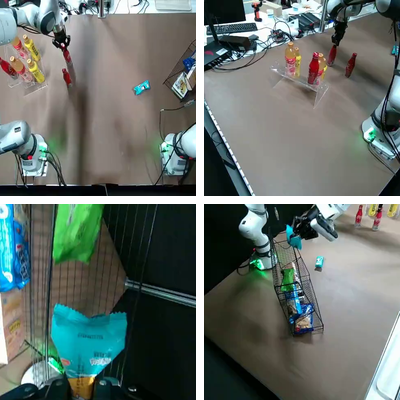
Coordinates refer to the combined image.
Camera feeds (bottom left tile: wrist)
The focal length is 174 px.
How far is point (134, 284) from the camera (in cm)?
97.6
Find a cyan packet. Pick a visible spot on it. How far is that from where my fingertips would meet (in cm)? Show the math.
Where the fingertips would meet: at (86, 368), depth ≈ 15.6 cm
Cyan packet: at (88, 345), depth ≈ 13.0 cm
Forward = object depth − fingertip depth = 13.0 − 15.6 = -2.6 cm
Right of the fingertips ≈ 0.3 cm
Down from the fingertips ≈ -2.6 cm
Total distance = √(forward² + right² + down²) = √((-2.6)² + 0.3² + (-2.6)²) = 3.7 cm
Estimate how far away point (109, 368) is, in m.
0.81
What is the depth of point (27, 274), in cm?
36.7
